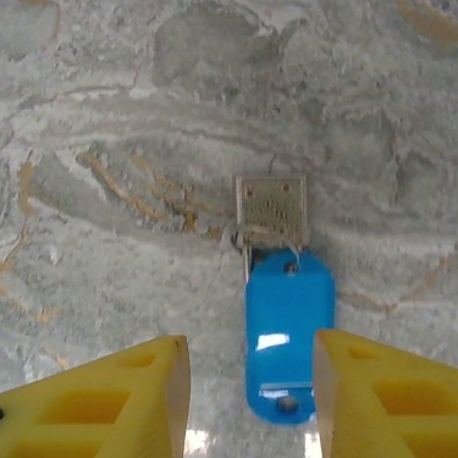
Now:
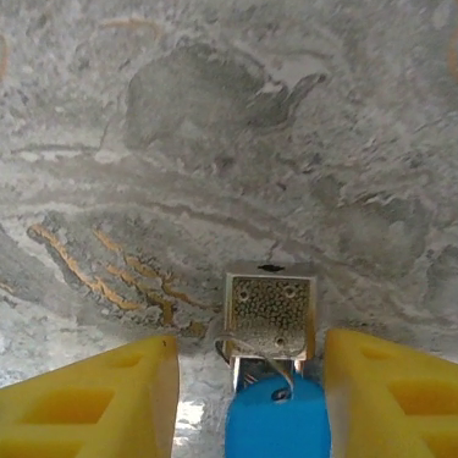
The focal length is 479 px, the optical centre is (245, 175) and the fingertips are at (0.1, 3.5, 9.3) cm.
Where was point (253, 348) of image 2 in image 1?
[260, 239]
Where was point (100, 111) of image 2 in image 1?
[133, 57]
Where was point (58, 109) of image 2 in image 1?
[100, 57]
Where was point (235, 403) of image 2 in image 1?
[251, 280]
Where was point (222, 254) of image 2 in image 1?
[232, 168]
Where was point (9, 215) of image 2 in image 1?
[61, 146]
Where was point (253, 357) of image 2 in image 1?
[261, 248]
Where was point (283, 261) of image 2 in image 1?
[281, 171]
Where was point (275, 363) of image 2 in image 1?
[280, 248]
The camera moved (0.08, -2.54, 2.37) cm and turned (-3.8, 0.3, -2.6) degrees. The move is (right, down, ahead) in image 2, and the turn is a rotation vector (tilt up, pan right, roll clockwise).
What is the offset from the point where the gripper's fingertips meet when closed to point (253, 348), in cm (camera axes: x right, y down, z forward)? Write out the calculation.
Same point in image 1: (260, 239)
Lens distortion: small
Without the rotation = (260, 239) rotated by (3.8, -0.3, 2.6) degrees = (255, 207)
Disparity in y = 207 − 348 = -141 px
Pixels from centre = 207 − 175 = 32 px
Depth = (focal length × move down − pixels from centre × move ahead) / disparity = (479 × (-2.54) − 32 × 2.37) / (-141) = (-1216.66 − 75.84) / (-141) = -1292.5 / (-141) = 9.2 cm
Right of the camera = (x − centre x) × depth / focal length = (253 − 245) × 9.2 / 479 = 0.2 cm
Down from the camera = (y − centre y) × depth / focal length = (348 − 175) × 9.2 / 479 = 3.3 cm
From the fingertips = (right, down, depth) − fingertips = (0.2, 3.3, 9.2) − (0.1, 3.5, 9.3) = (0.1, -0.2, -0.1) cm
Would the fingertips close on that exact spot? yes
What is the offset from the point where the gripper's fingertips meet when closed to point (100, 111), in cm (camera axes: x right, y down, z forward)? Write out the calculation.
Same point in image 1: (133, 57)
Lens distortion: small
Without the rotation = (133, 57) rotated by (3.8, -0.3, 2.6) degrees = (134, 17)
Disparity in y = 17 − 111 = -94 px
Pixels from centre = 17 − 175 = -158 px
Depth = (focal length × move down − pixels from centre × move ahead) / disparity = (479 × (-2.54) − (-158) × 2.37) / (-94) = (-1216.66 − (-374.46)) / (-94) = -842.2 / (-94) = 9.0 cm
Right of the camera = (x − centre x) × depth / focal length = (100 − 245) × 9.0 / 479 = -2.7 cm
Down from the camera = (y − centre y) × depth / focal length = (111 − 175) × 9.0 / 479 = -1.2 cm
From the fingertips = (right, down, depth) − fingertips = (-2.7, -1.2, 9.0) − (0.1, 3.5, 9.3) = (-2.8, -4.7, -0.3) cm
Would the fingertips close on that exact spot? no
